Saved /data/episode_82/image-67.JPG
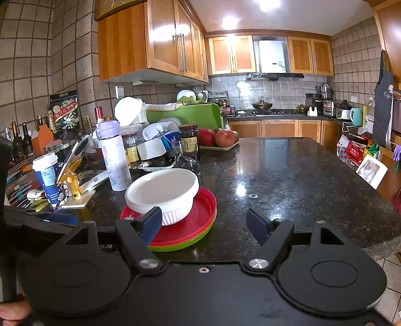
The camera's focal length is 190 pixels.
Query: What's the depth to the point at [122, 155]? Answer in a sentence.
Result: The camera sees the point at [122, 155] at a depth of 48.8 cm.
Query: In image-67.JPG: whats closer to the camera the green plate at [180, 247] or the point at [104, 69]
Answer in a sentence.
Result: Between the green plate at [180, 247] and the point at [104, 69], the one closer to the camera is the green plate at [180, 247].
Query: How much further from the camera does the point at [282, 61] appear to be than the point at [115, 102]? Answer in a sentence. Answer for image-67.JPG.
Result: The depth gap between the point at [115, 102] and the farther point at [282, 61] is 141.7 cm.
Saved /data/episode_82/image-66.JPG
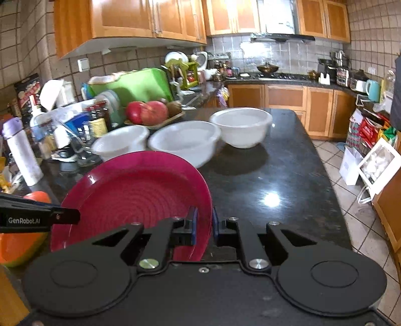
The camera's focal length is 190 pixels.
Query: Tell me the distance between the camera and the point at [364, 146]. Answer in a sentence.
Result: Along the camera's viewing axis, the point at [364, 146] is 147.2 cm out.
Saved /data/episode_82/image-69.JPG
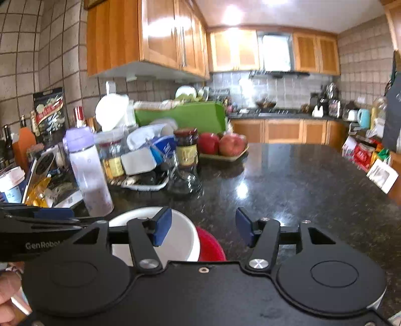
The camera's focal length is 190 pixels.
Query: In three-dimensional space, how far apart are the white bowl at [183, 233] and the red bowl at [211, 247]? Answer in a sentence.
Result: The straight-line distance between the white bowl at [183, 233] and the red bowl at [211, 247] is 7.8 cm.
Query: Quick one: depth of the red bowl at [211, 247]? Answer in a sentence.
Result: In this image, the depth of the red bowl at [211, 247] is roughly 23.9 cm.
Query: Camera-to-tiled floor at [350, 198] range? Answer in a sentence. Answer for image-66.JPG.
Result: The depth of the tiled floor at [350, 198] is 144.8 cm.
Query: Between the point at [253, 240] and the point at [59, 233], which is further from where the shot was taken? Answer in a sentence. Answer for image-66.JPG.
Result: Seen from the camera, of the point at [59, 233] and the point at [253, 240] the further one is the point at [59, 233].
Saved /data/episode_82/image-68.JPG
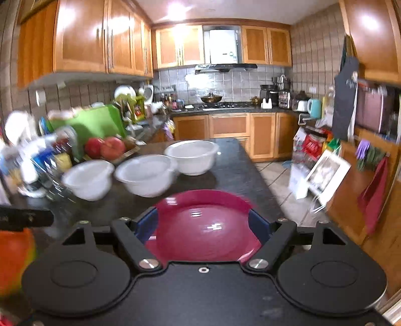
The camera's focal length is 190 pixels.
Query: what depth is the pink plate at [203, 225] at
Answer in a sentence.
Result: Relative to the camera, the pink plate at [203, 225] sits at a depth of 29.1 cm.
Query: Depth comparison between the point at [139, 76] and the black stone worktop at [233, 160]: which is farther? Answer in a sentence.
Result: Between the point at [139, 76] and the black stone worktop at [233, 160], the one lying at greater depth is the point at [139, 76].
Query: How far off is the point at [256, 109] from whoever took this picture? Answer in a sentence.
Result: The depth of the point at [256, 109] is 257.0 cm.
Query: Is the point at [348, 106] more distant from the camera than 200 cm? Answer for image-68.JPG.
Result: No
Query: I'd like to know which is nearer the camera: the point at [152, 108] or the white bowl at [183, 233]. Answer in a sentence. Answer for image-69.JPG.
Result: Of the point at [152, 108] and the white bowl at [183, 233], nearest the camera position is the white bowl at [183, 233].
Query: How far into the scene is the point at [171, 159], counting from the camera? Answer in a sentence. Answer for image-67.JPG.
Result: The point at [171, 159] is at a depth of 61.5 cm.
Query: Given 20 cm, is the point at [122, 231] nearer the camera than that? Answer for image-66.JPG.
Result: Yes
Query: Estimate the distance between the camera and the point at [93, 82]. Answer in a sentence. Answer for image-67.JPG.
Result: The depth of the point at [93, 82] is 87.8 cm.
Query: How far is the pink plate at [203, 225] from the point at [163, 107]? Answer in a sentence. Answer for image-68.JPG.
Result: The pink plate at [203, 225] and the point at [163, 107] are 248.2 cm apart.
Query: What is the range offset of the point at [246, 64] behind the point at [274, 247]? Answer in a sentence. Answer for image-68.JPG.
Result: The point at [246, 64] is more remote from the camera than the point at [274, 247] by 236.7 cm.
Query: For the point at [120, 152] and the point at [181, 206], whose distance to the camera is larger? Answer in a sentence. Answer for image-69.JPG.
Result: Comparing the point at [120, 152] with the point at [181, 206], the object at greater depth is the point at [120, 152].
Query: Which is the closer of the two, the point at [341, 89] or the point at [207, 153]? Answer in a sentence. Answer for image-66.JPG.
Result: Looking at the point at [341, 89] and the point at [207, 153], the camera sits closer to the point at [207, 153].
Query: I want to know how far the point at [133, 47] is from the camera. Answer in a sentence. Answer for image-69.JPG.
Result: The scene depth at the point at [133, 47] is 69.7 cm.
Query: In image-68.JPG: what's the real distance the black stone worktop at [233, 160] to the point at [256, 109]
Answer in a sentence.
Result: The real-world distance between the black stone worktop at [233, 160] and the point at [256, 109] is approximately 228.0 cm.
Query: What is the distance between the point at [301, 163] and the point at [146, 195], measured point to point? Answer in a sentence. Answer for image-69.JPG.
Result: A string stretched from the point at [301, 163] to the point at [146, 195] would measure 46.7 cm.
